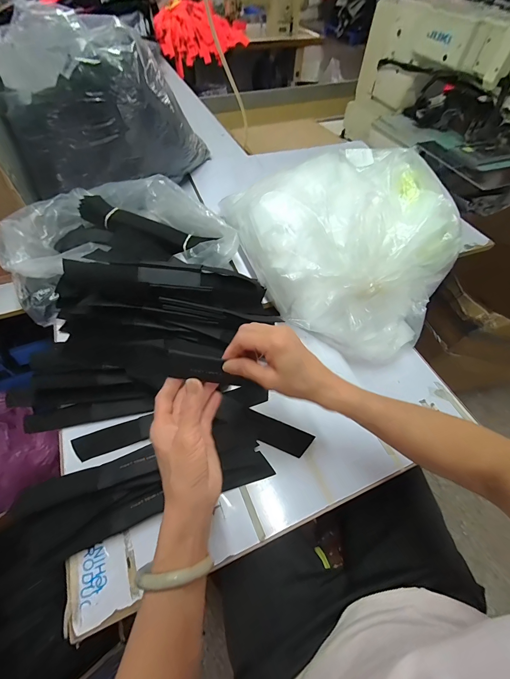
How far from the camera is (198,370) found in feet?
1.120

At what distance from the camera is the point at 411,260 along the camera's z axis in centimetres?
50.9

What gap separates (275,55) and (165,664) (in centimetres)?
271.4

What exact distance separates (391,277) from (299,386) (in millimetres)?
308

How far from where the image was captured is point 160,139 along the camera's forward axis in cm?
68.1

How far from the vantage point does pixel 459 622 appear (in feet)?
1.103

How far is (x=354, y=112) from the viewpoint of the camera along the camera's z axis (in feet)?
3.266

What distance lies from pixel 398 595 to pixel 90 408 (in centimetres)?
49.7

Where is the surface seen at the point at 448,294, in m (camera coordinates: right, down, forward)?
(0.596, -0.139, 0.917)

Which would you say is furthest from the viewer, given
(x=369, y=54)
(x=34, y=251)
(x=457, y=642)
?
(x=369, y=54)

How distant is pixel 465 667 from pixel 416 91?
1.246 m

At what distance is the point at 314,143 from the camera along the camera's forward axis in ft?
3.658

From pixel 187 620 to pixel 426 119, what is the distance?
1.261 meters

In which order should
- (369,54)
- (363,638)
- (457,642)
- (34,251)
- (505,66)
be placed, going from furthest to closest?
(369,54) → (505,66) → (34,251) → (363,638) → (457,642)

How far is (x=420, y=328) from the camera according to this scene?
1.768ft

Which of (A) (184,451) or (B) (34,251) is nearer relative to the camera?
(A) (184,451)

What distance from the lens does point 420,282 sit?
21.24 inches

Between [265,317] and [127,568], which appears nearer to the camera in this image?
[127,568]

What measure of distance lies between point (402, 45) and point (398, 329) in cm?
92.4

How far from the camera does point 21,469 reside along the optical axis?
2.909 feet

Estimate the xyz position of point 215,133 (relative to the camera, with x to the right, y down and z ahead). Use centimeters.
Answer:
(-13.8, -72.1, 104.0)

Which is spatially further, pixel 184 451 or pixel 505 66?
pixel 505 66

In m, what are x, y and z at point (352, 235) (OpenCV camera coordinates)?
(0.163, -0.172, 0.495)
